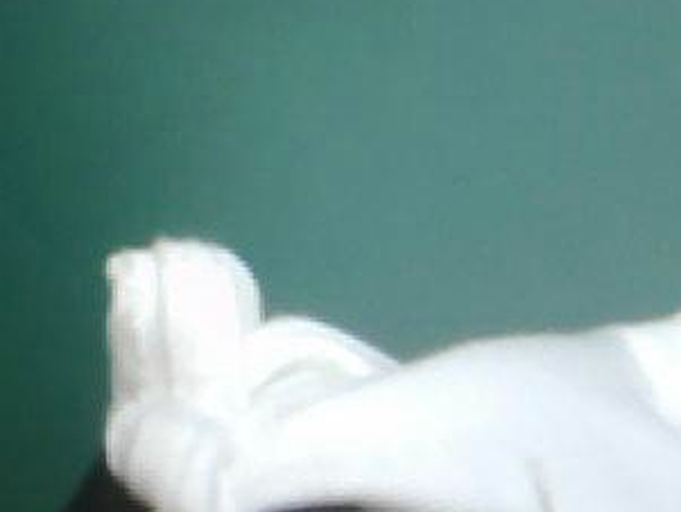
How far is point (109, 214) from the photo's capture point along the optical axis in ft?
0.869

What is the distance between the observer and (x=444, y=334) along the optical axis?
0.259 metres

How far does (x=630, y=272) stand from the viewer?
26.3 cm

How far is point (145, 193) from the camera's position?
10.49 inches

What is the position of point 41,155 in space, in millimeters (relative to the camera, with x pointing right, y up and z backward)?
(-73, 25, -269)

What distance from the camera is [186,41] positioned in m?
0.278

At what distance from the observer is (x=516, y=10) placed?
28.2 cm

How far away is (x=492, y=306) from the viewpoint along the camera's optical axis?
261mm

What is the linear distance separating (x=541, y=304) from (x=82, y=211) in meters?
0.109

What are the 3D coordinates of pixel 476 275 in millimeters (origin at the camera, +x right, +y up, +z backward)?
(31, -4, -263)

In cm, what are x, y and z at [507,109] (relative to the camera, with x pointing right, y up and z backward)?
(4.0, 3.5, -27.4)

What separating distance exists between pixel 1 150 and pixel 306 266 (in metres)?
0.081

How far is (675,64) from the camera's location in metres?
0.278

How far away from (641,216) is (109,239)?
12.3 cm

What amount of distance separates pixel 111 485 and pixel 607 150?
199 millimetres

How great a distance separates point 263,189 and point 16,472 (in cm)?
8.6

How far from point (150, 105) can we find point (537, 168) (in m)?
0.094

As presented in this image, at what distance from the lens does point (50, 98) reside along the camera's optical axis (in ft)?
0.896
